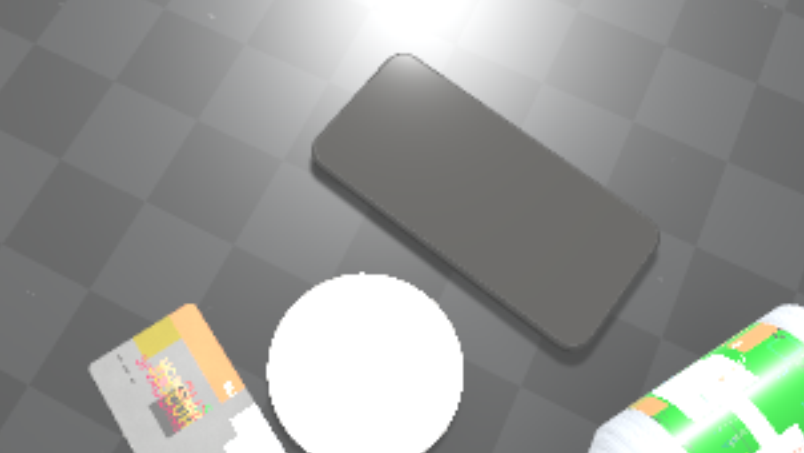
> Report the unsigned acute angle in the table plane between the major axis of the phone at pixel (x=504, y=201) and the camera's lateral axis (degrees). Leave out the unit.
38
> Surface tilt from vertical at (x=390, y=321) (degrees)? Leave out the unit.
90
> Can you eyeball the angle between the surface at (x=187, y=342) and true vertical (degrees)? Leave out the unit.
90
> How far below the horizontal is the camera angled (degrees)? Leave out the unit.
70
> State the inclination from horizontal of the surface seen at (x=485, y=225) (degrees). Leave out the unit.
0
